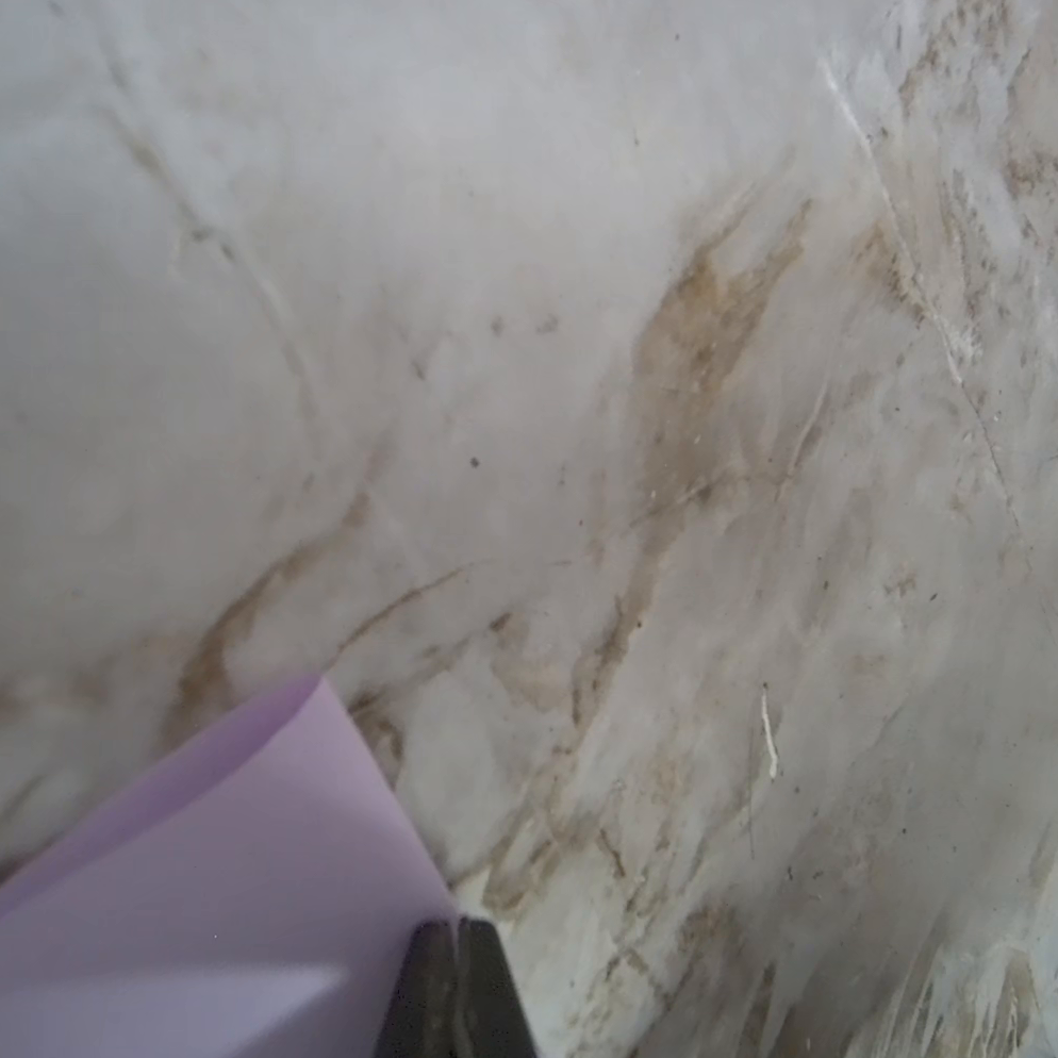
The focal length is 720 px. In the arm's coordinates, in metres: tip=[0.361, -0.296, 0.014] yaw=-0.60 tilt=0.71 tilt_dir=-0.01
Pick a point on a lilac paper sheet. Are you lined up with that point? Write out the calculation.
Lilac paper sheet: pixel (144, 1012)
Spot straight below the gripper: (433, 958)
Error right in the image: about -0.037 m
Error up in the image: about 0.008 m, after correcting for the viewing angle (in raw pixels, the point is below the landing spot)
Image right, in the arm's axes = (cos(yaw), sin(yaw)) = (cos(-0.60), sin(-0.60)) = (0.825, -0.565)
Image up, in the arm's axes = (-sin(yaw), cos(yaw)) = (0.565, 0.825)
Move = error right * image right + error up * image up = -0.037 * (0.825, -0.565) + 0.008 * (0.565, 0.825) = (-0.026, 0.028) m
Goal = tip + move = (0.361, -0.296) + (-0.026, 0.028) = (0.335, -0.268) m
Distance to move = sqrt((-0.026)^2 + 0.028^2) = 0.038 m
Lined up (within 0.02 m)? 0.038 >= 0.02, so no
